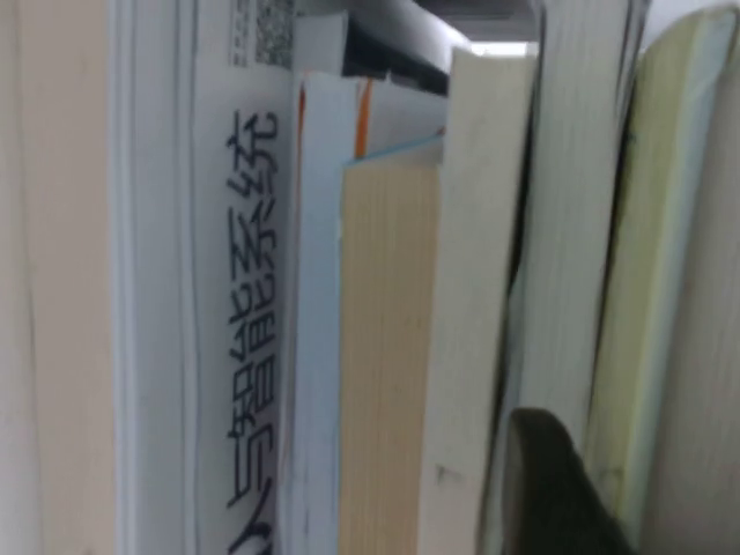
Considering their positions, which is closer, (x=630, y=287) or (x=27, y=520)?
(x=630, y=287)

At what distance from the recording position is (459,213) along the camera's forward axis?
0.446 ft

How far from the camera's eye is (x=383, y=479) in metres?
0.159

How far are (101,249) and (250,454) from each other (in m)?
0.067

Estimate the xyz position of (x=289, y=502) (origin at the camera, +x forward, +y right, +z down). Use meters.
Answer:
(0.187, -0.020, 0.058)

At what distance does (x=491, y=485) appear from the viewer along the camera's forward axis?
145 millimetres

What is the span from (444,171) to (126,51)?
6.8 centimetres

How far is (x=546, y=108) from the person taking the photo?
4.91 inches

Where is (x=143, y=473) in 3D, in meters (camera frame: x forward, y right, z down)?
(0.152, -0.048, 0.041)

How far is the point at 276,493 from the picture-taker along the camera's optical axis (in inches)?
7.51

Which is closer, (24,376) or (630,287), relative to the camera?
(630,287)

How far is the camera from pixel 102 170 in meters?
0.146

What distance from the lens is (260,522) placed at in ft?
0.625

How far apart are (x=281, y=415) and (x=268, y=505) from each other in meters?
0.028

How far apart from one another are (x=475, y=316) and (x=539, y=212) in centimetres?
2.4

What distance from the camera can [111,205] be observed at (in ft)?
0.476

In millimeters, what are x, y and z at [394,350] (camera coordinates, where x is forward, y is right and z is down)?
(152, 6, 14)

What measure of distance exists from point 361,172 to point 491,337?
0.153 feet

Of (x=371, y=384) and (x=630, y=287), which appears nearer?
(x=630, y=287)

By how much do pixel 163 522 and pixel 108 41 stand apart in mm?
104

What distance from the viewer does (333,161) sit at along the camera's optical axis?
161 mm
